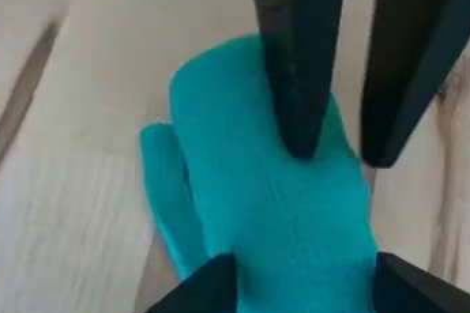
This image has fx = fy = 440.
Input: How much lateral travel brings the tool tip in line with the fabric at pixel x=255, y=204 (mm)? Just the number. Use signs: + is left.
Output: +13
